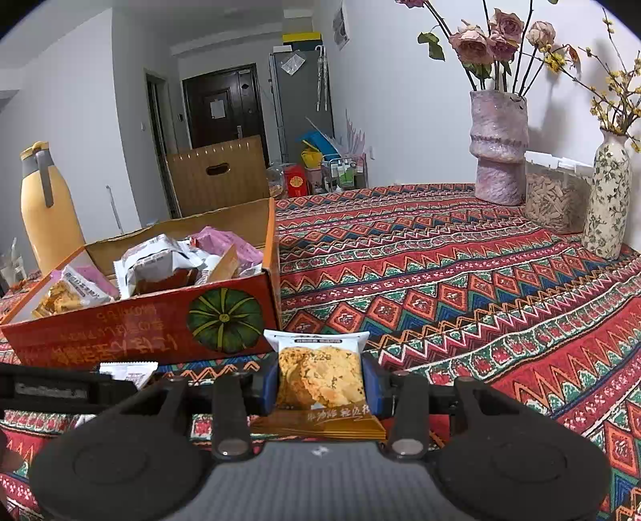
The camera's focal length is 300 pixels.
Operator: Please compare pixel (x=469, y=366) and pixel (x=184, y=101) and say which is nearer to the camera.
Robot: pixel (x=469, y=366)
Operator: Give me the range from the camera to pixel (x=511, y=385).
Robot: 0.166 m
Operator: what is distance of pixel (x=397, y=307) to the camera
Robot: 0.263 m
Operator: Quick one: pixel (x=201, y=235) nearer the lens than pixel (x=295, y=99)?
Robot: yep
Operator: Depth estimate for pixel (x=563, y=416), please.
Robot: 0.133 m
